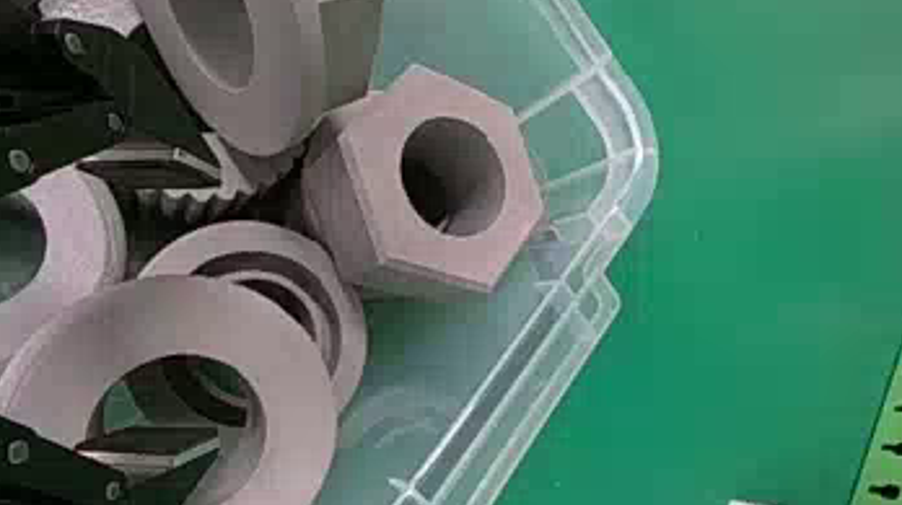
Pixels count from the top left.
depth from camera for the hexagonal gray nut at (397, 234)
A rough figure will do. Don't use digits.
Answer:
twenty-one centimetres
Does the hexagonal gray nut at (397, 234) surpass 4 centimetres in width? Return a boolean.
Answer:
true
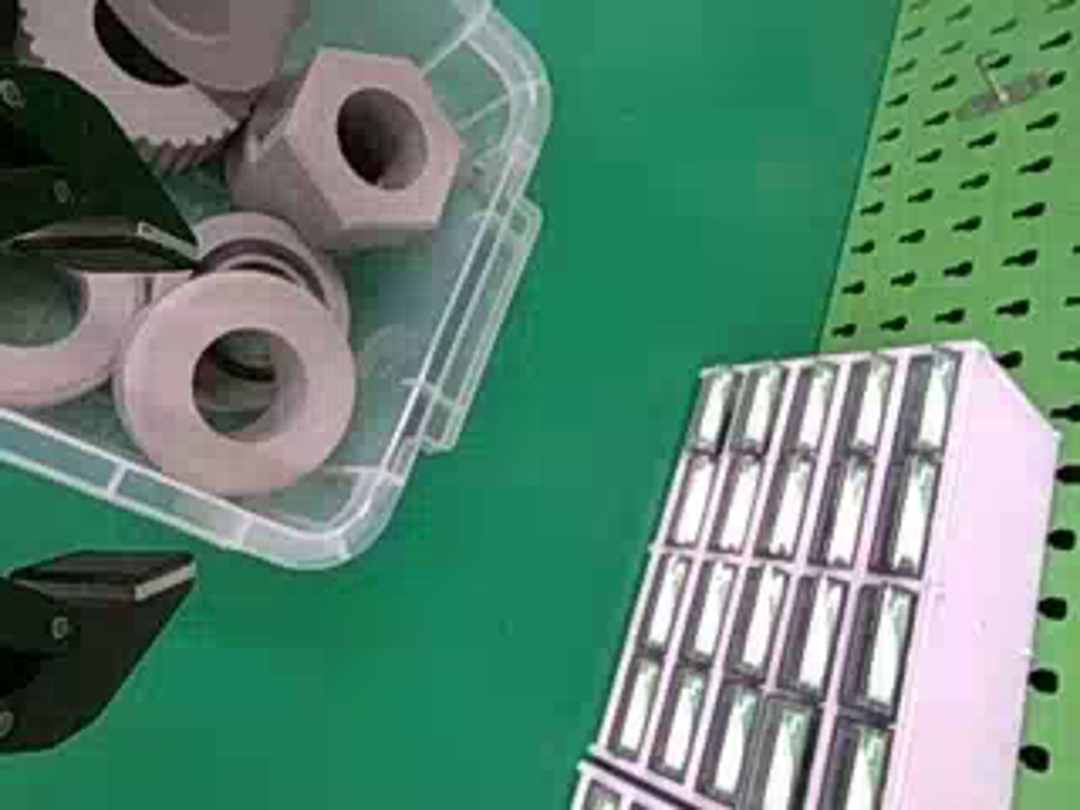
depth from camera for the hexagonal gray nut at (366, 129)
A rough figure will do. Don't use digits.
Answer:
thirty-nine centimetres
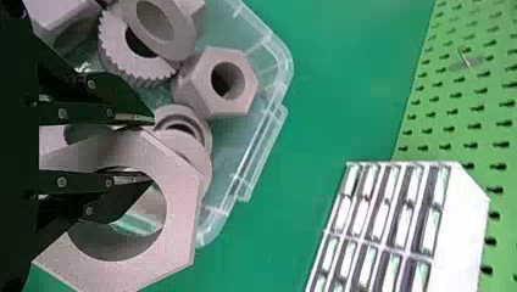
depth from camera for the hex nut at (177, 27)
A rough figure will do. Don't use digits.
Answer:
twenty-nine centimetres
